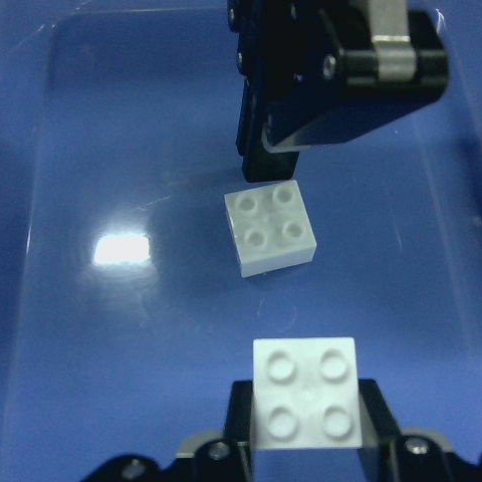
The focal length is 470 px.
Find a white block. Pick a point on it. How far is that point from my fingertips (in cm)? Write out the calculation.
Where the fingertips would meet: pixel (303, 409), depth ~ 16.0 cm
White block: pixel (305, 381), depth ~ 14.1 cm
Ahead = object depth - fingertip depth = 14.1 - 16.0 = -1.9 cm
Right of the fingertips ~ -0.1 cm
Down from the fingertips ~ -1.5 cm
Straight-line distance = sqrt(ahead**2 + right**2 + down**2) = sqrt((-1.9)**2 + (-0.1)**2 + (-1.5)**2) = 2.4 cm
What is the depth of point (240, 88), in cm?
23.9
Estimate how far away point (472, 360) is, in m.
0.193
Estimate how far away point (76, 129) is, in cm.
22.9
